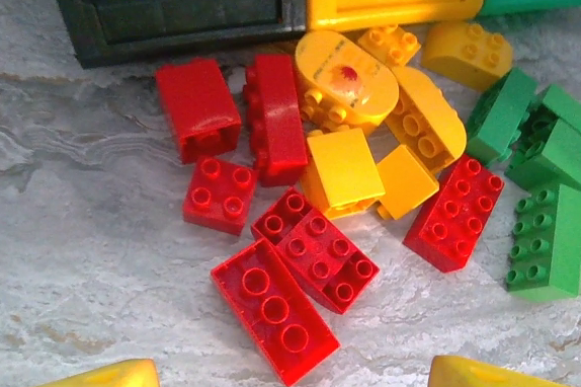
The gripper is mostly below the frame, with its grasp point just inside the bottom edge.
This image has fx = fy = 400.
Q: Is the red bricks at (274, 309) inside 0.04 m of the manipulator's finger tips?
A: No
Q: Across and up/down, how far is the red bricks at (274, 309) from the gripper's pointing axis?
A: Left by 0.008 m and down by 0.044 m
